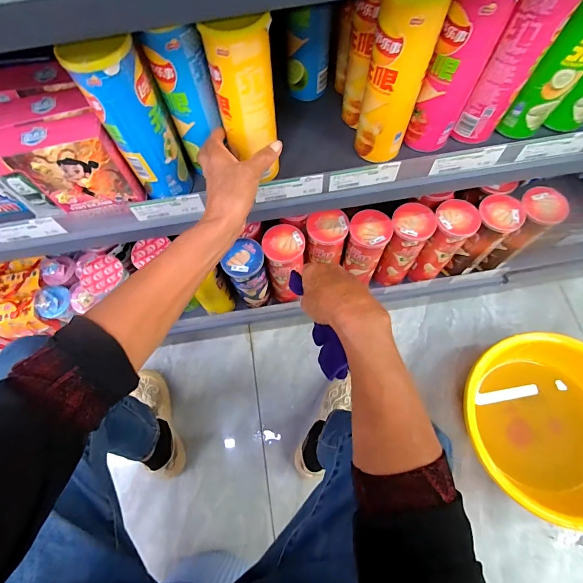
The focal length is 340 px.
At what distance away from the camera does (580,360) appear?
745 mm

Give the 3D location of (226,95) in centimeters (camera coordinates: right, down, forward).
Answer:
(-7.2, -21.4, 37.0)

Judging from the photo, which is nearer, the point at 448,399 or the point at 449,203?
the point at 449,203

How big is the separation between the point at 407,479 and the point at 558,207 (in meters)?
0.544

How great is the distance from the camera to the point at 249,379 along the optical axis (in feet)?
2.719

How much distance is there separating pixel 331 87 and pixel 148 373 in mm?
696

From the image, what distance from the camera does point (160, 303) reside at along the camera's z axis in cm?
32.3

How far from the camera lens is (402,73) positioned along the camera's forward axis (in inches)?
15.13

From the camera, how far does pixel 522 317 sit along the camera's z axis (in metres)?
0.867

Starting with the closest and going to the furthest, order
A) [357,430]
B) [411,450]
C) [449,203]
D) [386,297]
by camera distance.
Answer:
[411,450] → [357,430] → [449,203] → [386,297]

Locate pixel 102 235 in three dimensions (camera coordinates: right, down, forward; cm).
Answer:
(-27.7, -8.2, 49.2)

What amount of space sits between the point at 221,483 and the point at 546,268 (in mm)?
896

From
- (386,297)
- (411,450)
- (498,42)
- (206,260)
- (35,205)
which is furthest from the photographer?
(386,297)

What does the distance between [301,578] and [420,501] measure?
0.181 metres

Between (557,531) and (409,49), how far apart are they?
0.879 metres

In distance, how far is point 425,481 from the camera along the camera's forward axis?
273 millimetres

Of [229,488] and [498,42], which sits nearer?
[498,42]

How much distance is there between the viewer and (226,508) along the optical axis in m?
0.738

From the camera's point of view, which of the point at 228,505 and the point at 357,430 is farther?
the point at 228,505

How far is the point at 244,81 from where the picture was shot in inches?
13.86

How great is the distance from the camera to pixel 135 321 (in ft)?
1.009

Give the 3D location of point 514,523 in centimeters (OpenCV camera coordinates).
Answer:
(43.5, 45.3, 70.1)

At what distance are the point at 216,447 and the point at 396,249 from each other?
22.91 inches
